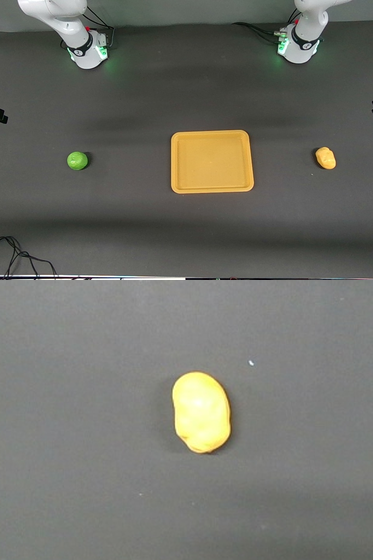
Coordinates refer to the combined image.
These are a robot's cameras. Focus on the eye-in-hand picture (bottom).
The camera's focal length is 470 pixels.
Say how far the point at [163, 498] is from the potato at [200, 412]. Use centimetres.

Roughly 13.5 cm

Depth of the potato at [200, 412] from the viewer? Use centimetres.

Roughly 53.2 cm

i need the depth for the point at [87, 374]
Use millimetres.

Roughly 584 mm

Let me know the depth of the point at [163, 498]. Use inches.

Roughly 23.5 in

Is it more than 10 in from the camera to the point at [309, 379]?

Yes

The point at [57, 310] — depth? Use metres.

Roughly 0.577 m

